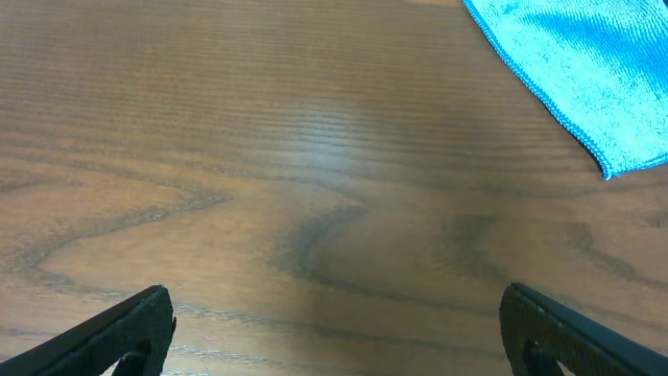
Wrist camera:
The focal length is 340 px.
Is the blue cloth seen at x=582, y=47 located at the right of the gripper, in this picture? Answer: Yes.
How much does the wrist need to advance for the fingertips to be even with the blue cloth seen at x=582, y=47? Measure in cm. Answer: 20.2 cm.
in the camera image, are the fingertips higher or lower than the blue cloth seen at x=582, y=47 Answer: Lower.
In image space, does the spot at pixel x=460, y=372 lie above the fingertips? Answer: No.
